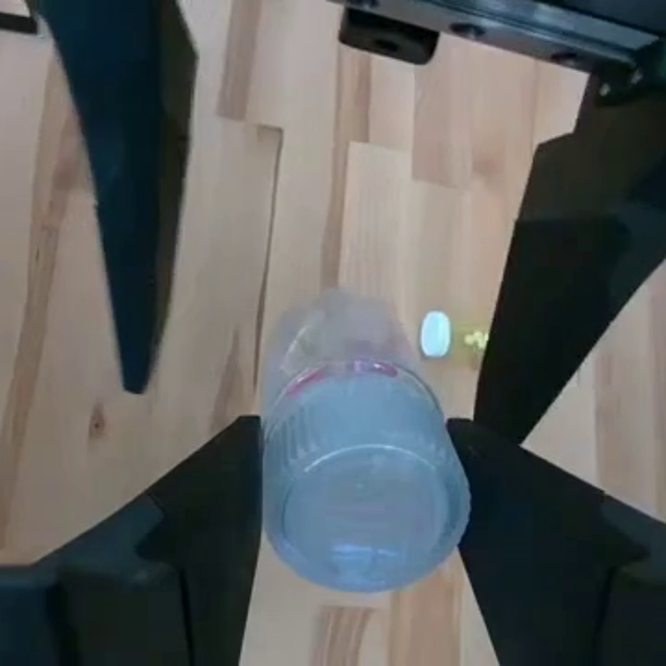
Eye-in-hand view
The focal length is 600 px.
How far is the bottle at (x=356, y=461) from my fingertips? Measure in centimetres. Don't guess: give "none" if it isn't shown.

2.1 cm.

